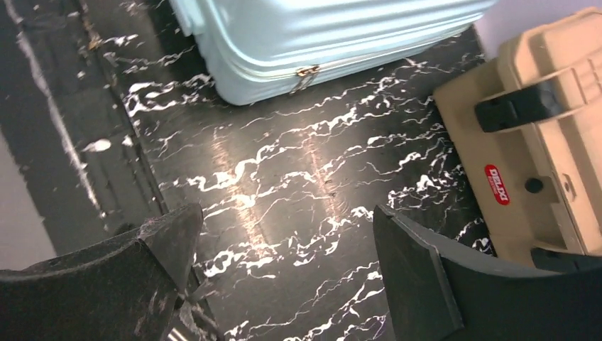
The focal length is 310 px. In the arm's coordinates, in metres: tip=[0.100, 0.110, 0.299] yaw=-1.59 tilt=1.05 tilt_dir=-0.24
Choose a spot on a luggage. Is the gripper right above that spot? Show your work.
Luggage: at (281, 45)
Where the gripper would land: (216, 215)
Error right in the picture ≈ 0.034 m
Error up in the picture ≈ 0.154 m
Picture right, in the arm's axes = (cos(yaw), sin(yaw)) = (cos(-1.59), sin(-1.59)) = (-0.019, -1.000)
Picture up, in the arm's axes = (-sin(yaw), cos(yaw)) = (1.000, -0.019)
Move = error right * picture right + error up * picture up = 0.034 * (-0.019, -1.000) + 0.154 * (1.000, -0.019) = (0.153, -0.037) m
New position = tip + move = (0.100, 0.110) + (0.153, -0.037) = (0.253, 0.073) m
Length of the move = sqrt(0.153^2 + (-0.037)^2) = 0.157 m
Lined up (within 0.02 m)? 0.157 >= 0.02, so no
